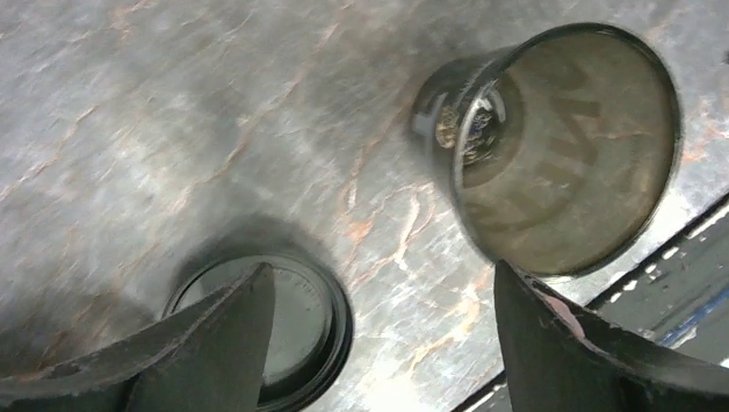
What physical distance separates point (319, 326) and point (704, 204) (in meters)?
0.25

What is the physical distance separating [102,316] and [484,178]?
0.20m

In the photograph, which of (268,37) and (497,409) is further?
(497,409)

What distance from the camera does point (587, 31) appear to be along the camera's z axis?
157 mm

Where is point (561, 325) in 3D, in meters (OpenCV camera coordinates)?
(0.037, 0.022, 0.092)

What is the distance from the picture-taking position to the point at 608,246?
0.599 ft

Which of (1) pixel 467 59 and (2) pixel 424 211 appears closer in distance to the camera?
(1) pixel 467 59

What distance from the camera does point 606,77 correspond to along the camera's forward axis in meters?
0.18

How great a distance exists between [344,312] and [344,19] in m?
0.14

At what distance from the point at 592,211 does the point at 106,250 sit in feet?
0.69

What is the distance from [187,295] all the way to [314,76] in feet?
0.40

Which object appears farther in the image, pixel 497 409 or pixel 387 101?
pixel 497 409

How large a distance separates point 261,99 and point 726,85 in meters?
0.27

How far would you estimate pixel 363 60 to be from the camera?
0.761 ft

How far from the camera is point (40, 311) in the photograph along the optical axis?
9.12 inches

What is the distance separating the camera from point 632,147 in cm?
18.8

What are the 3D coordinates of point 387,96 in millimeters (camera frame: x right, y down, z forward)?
(11, -52, 239)

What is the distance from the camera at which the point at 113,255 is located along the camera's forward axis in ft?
0.76

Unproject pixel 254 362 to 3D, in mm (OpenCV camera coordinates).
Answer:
(-27, 39, 125)

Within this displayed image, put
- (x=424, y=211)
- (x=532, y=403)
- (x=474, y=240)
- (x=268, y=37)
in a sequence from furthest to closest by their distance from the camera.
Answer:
(x=424, y=211), (x=268, y=37), (x=474, y=240), (x=532, y=403)

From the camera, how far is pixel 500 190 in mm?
248

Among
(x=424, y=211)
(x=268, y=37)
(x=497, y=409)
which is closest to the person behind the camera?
(x=268, y=37)

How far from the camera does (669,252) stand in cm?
31.2
